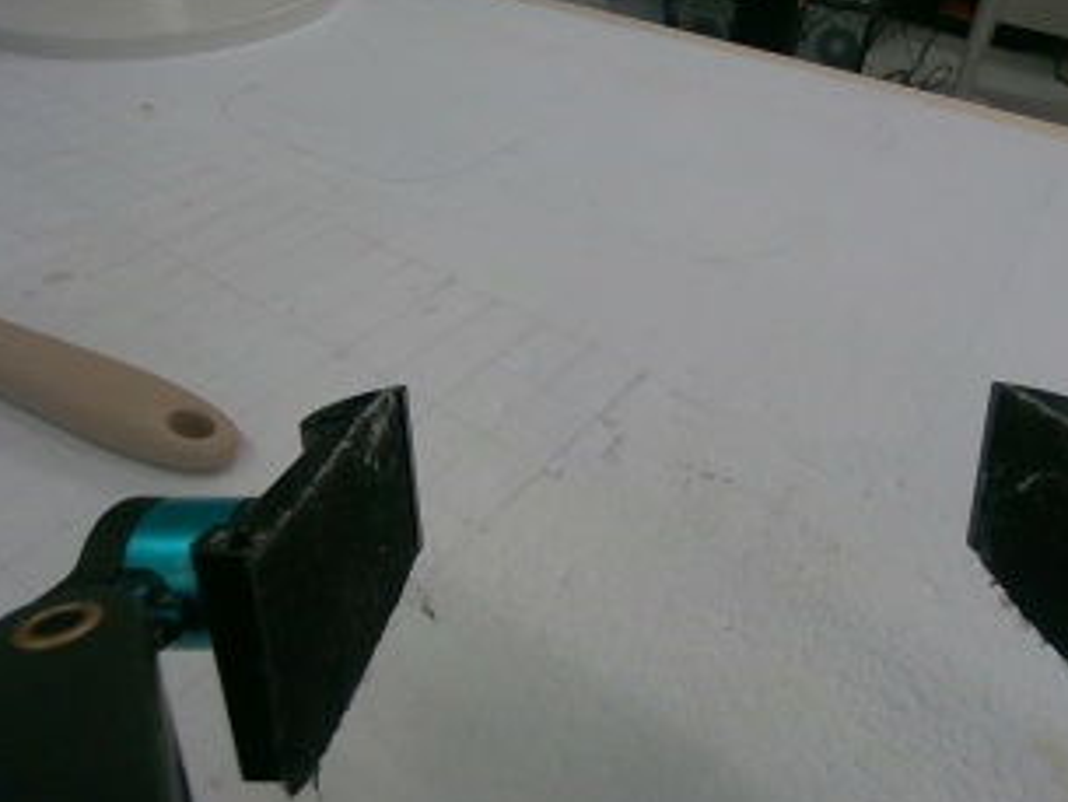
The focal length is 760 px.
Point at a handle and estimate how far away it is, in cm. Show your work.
Position in the image: (82, 390)
Edge pixels: (37, 411), (63, 346)
Span in pixels = sqrt((63 - 37)^2 + (411 - 346)^2) = 70 px
Physical span: about 1.8 cm
Distance from the camera = focal length * physical span / span in pixels = 760 * 1.8 / 70 = 19.5 cm
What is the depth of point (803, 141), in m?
0.346
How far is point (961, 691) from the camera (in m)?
0.155
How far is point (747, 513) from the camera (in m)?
0.188
